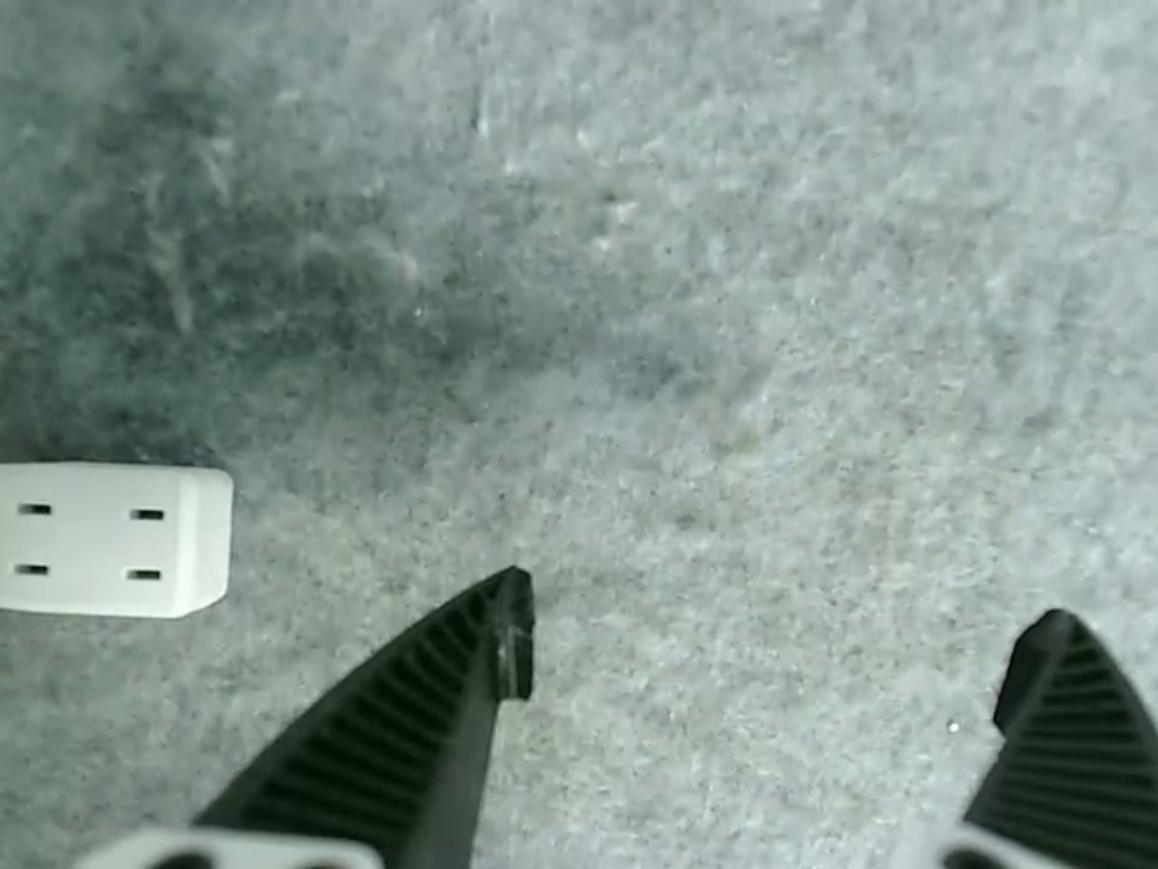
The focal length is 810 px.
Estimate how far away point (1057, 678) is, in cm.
9.8
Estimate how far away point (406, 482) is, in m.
0.177
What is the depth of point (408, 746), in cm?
9.0
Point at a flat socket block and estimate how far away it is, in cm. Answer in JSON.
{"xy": [111, 538], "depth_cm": 15.8}
